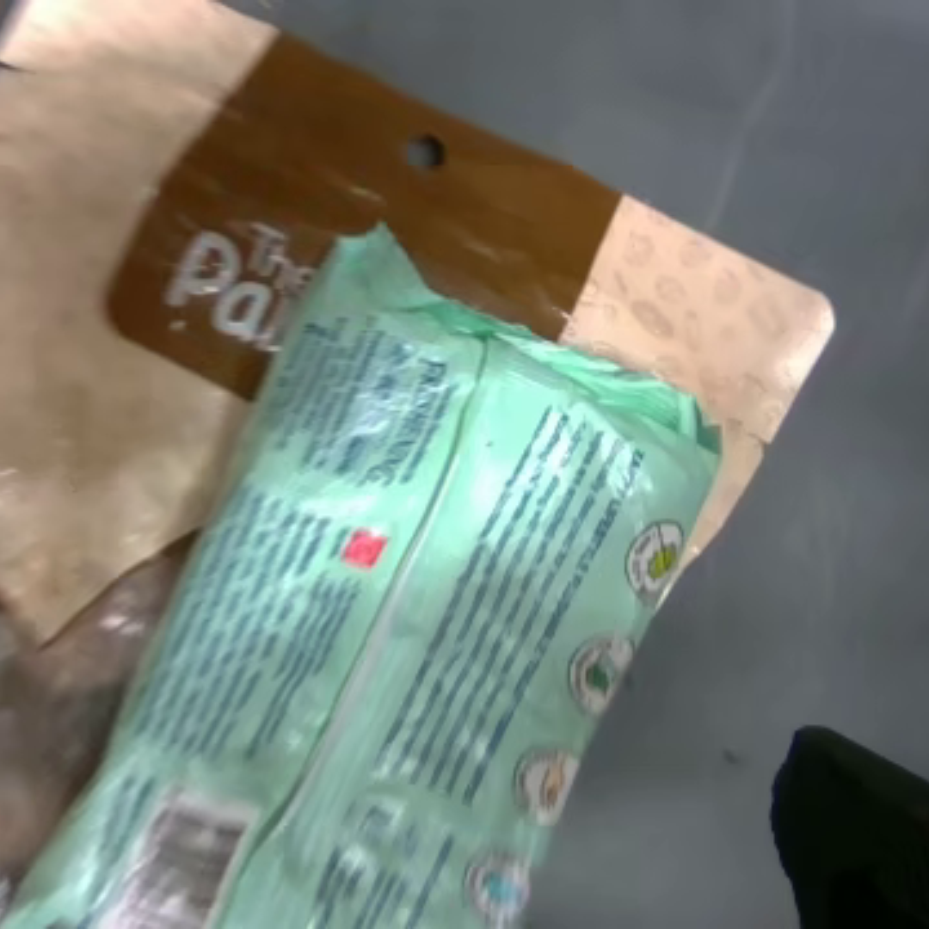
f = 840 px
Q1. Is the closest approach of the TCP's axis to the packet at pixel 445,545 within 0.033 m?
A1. Yes.

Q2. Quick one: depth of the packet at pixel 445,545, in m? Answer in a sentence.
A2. Along the camera's viewing axis, the packet at pixel 445,545 is 0.123 m out.

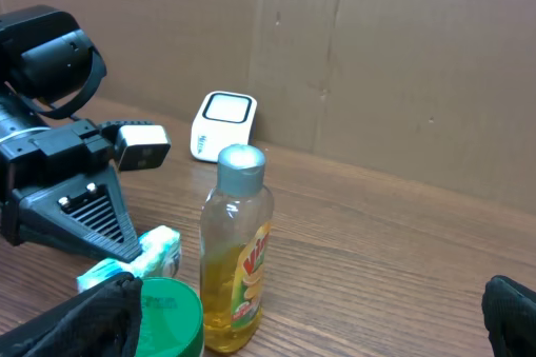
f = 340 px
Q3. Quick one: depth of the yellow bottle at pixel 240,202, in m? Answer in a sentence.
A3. Along the camera's viewing axis, the yellow bottle is 0.223 m out.

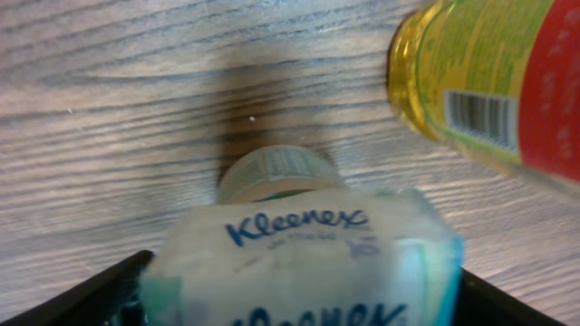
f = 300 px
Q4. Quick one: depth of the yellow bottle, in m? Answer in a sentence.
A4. Along the camera's viewing axis, the yellow bottle is 0.085 m out.

